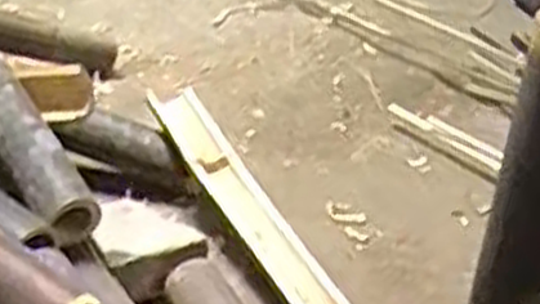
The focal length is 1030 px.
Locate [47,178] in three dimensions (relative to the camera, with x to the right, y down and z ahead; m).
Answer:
(-0.231, 0.028, 1.073)

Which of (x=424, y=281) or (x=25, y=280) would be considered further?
(x=424, y=281)

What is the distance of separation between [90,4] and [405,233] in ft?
2.462

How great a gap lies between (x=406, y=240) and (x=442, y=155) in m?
0.196

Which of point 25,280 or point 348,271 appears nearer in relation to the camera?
point 25,280

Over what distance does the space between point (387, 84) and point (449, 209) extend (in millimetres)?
353

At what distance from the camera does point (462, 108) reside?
1.579 meters

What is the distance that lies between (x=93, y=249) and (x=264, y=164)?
0.346 meters

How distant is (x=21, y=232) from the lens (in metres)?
0.984

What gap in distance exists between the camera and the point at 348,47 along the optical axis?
5.605ft

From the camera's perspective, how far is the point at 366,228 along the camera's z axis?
1.276m

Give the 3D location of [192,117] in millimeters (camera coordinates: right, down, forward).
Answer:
(-94, -41, 1260)

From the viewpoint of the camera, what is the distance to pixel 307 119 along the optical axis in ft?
4.988

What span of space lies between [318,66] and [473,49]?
9.88 inches

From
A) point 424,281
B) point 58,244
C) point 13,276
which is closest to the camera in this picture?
point 13,276

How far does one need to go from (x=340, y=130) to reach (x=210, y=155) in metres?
0.310

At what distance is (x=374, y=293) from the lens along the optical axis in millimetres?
1171

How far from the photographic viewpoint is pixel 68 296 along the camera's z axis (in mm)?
778

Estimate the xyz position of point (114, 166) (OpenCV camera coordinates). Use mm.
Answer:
(-189, 18, 1257)

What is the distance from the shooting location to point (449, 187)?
53.29 inches

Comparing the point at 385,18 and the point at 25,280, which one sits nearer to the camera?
the point at 25,280

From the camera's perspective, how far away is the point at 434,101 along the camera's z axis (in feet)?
5.191

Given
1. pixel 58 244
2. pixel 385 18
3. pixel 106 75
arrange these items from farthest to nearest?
pixel 385 18 > pixel 106 75 > pixel 58 244
